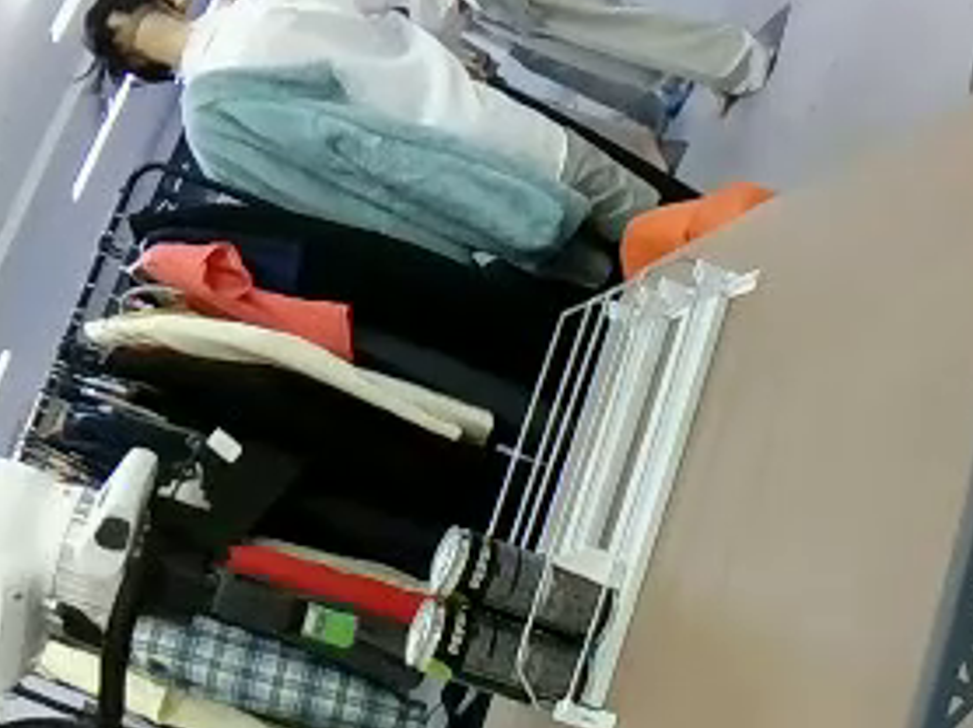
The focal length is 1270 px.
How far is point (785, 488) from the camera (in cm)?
79.8
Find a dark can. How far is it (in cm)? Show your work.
Pixel: (491, 575)
Edge pixels: (434, 557), (601, 609)
Apparent span = √((601 - 434)² + (609 - 557)²) = 175 px
Physical span ≈ 13.5 cm
Depth = focal length · physical span / apparent span = 1270 · 13.5 / 175 = 98.0 cm
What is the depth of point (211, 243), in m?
2.228
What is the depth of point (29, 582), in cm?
84.5
